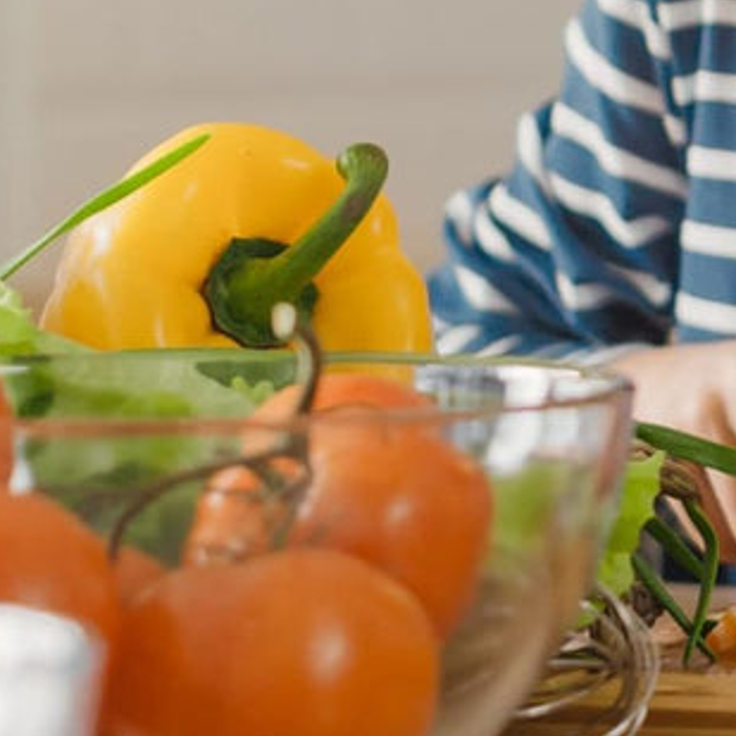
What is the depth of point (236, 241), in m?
1.00
